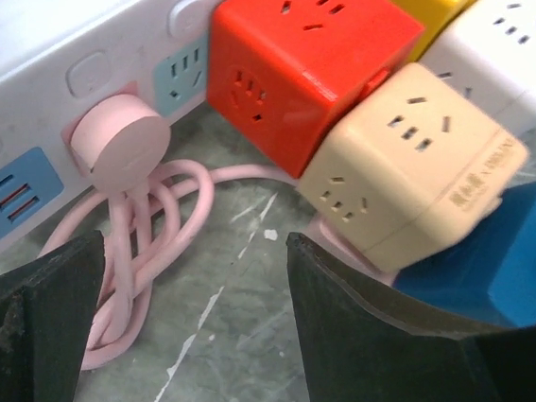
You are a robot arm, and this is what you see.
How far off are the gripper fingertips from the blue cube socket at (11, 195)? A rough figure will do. Around 7 cm
